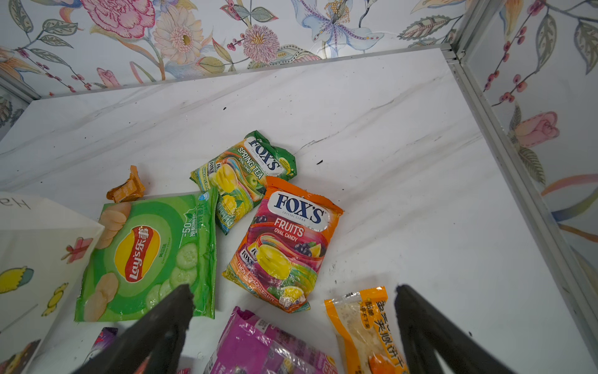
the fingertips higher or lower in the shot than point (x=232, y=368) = higher
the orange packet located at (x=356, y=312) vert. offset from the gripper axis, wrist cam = down by 6 inches
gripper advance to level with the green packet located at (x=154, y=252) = 7 inches
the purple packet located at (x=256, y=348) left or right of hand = left
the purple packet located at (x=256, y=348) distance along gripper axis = 2 inches
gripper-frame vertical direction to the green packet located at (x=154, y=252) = down
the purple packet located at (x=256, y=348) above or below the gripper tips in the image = below
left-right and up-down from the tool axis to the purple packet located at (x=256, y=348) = left by 1 inch and down by 6 inches
